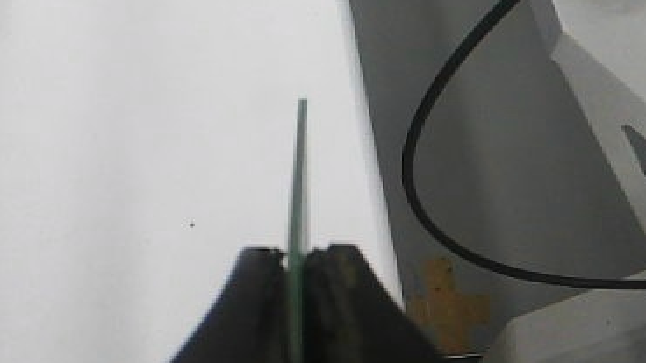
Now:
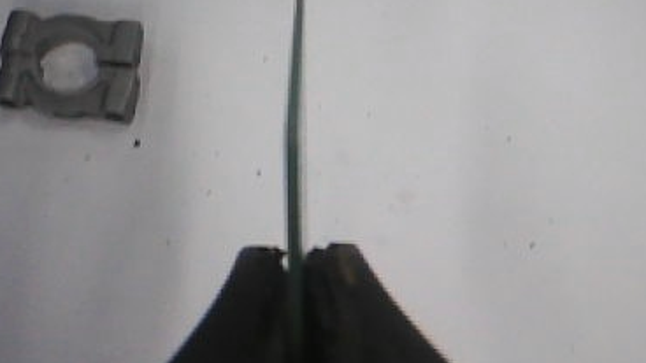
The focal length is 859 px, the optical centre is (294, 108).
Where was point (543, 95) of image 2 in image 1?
hidden
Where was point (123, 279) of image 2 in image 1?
out of view
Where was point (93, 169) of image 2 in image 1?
out of view
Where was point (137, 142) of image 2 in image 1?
out of view
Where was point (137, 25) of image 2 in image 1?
out of view
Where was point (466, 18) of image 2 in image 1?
[187, 268]
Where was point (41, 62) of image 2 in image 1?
out of view
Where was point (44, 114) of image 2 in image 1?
out of view
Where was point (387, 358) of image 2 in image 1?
on the gripper
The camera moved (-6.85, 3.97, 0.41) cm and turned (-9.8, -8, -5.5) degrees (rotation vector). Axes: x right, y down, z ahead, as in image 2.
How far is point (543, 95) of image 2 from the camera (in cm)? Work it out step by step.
Same point in image 1: hidden, so can't triangulate
Depth ≈ 34.4 cm
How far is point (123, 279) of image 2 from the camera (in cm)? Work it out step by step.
Same point in image 1: out of view, so can't triangulate
Depth ≈ 30.9 cm
